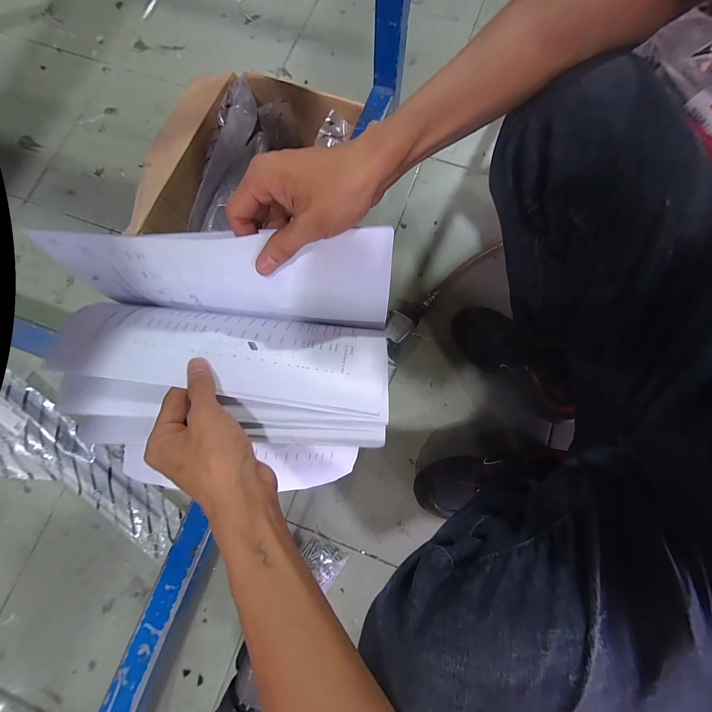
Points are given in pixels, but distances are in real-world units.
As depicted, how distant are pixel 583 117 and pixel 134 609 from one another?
833 millimetres

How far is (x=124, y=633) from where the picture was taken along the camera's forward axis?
1.630 feet

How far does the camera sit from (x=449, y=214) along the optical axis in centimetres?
64.6

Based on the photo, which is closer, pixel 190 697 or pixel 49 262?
pixel 190 697

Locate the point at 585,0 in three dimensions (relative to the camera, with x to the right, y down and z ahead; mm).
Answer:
(137, -212, 182)

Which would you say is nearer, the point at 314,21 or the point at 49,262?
the point at 49,262

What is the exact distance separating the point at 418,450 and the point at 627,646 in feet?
1.22

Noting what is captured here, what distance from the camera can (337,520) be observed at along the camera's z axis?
536 mm

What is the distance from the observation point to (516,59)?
198mm

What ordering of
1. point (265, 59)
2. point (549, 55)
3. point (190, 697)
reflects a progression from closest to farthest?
point (549, 55)
point (190, 697)
point (265, 59)

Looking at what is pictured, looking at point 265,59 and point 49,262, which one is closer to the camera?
point 49,262

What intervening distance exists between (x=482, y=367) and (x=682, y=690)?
17.18 inches

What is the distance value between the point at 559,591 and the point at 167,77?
1125 mm

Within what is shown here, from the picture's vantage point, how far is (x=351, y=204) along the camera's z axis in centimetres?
22.3

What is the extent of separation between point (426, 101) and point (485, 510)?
0.33 metres

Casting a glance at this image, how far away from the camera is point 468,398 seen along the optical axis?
1.891 ft

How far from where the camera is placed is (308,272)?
0.28 meters

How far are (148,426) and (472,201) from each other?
686mm

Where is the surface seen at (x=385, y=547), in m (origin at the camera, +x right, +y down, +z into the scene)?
(0.051, 0.332, 0.528)

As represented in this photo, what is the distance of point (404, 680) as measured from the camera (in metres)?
0.16

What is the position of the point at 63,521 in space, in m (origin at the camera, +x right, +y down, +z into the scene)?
(-0.512, 0.290, 0.535)

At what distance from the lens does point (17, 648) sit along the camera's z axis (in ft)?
1.62

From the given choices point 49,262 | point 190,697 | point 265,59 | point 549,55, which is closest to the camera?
point 549,55
